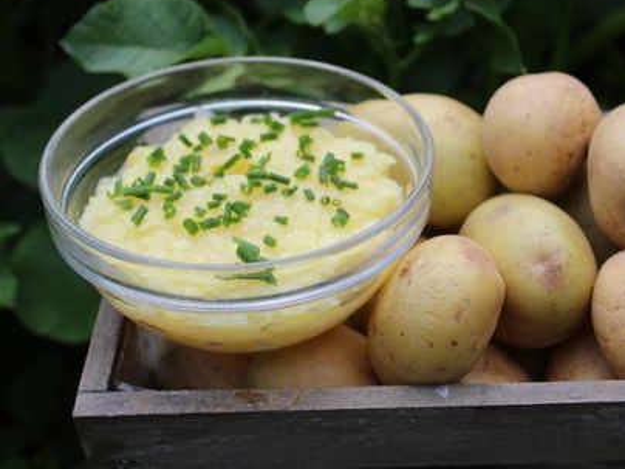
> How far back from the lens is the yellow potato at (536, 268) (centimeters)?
About 68.7 centimeters
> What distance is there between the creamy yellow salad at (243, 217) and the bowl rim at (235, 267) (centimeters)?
About 4.6 centimeters
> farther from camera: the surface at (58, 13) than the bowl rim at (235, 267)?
Yes
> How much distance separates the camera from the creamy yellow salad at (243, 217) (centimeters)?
About 68.6 centimeters
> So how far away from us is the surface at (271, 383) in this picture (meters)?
About 0.686 meters
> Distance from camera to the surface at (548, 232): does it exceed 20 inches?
Yes
